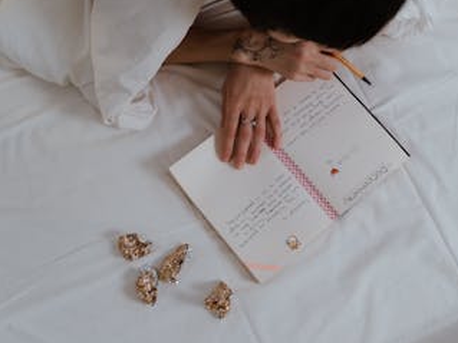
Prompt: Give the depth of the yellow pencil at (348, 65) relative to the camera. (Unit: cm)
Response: 114.1 centimetres

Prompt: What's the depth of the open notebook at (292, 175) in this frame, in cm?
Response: 109.6 centimetres

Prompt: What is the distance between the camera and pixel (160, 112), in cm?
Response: 112.4 centimetres

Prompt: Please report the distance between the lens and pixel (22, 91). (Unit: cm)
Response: 110.8 centimetres

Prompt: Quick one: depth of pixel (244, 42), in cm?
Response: 110.5 centimetres

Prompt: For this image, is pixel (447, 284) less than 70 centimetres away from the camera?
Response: no

